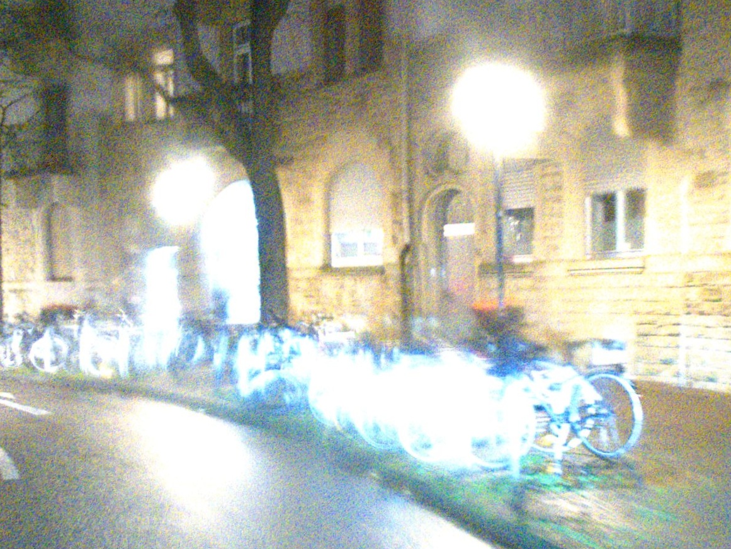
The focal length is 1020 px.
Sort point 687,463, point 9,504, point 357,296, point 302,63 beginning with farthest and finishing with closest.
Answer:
point 302,63 → point 357,296 → point 687,463 → point 9,504

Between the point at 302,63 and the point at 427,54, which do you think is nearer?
the point at 427,54

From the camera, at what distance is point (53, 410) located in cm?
1356

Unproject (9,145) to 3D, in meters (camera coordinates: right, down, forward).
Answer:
(-8.57, -2.96, 24.30)

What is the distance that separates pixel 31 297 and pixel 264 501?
73.4ft

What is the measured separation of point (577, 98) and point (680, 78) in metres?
1.99

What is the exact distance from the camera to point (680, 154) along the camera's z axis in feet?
45.0

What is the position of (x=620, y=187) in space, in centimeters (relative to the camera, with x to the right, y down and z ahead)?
(371, -120, 1495)

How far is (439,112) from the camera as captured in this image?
714 inches

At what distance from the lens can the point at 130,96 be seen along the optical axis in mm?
26624

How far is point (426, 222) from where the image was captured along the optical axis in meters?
18.6

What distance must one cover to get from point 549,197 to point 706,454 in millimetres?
7738

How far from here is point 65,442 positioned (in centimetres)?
1069

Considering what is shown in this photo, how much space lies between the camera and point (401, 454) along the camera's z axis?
9070 mm

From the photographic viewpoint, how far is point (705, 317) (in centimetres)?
1301

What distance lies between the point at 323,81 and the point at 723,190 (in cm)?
1039

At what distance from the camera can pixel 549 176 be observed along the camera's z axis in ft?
52.3

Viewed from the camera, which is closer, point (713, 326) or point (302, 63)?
point (713, 326)

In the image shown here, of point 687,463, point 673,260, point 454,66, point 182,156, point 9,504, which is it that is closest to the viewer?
point 9,504

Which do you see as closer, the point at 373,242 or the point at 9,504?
the point at 9,504

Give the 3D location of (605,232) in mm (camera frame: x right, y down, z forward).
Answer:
(3628, -600, 15510)

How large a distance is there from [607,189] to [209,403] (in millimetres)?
6592

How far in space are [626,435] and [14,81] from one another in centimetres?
2425
